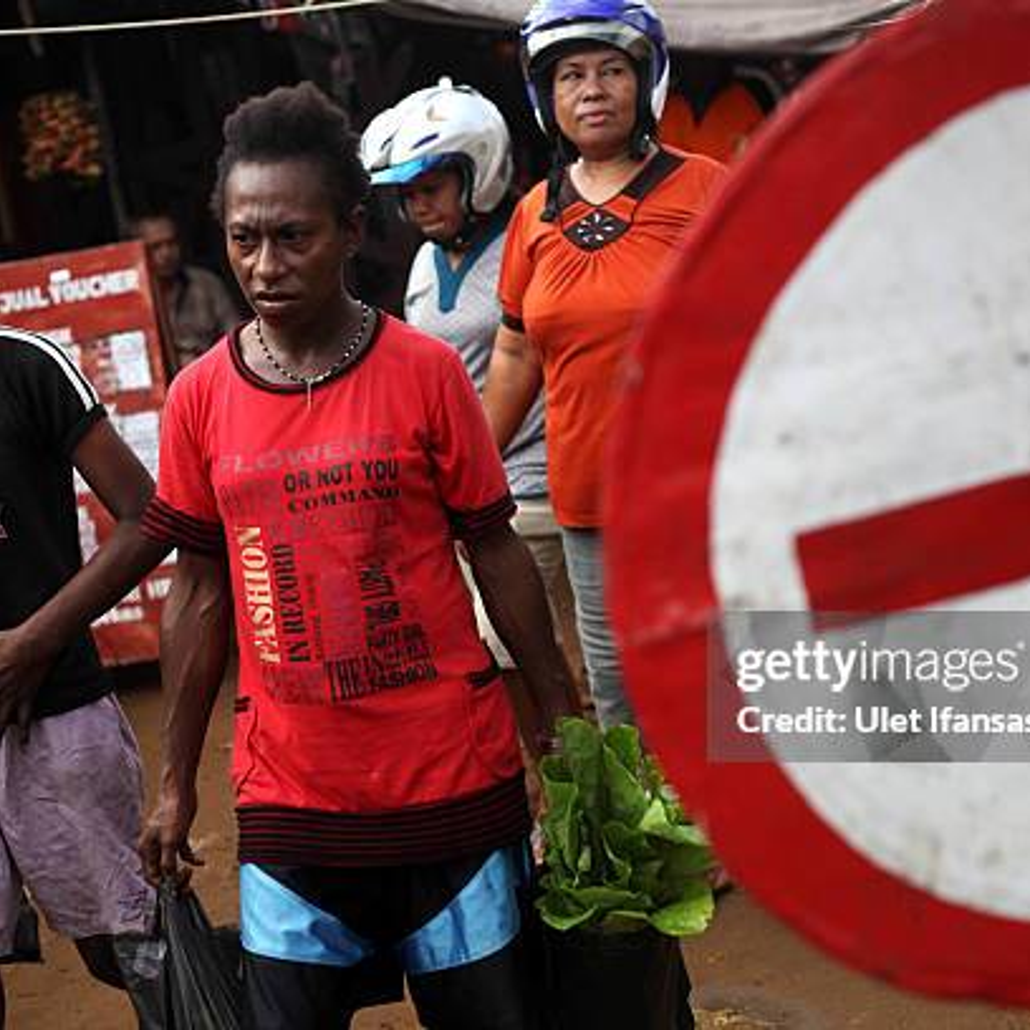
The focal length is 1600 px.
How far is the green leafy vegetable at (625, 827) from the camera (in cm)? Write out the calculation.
Edges: (625, 726), (625, 932)
Real span ≈ 33.2 cm
Apparent span = 932 - 726 = 206 px
Distance from the camera = focal length × real span / apparent span = 1600 × 33.2 / 206 = 257.9 cm
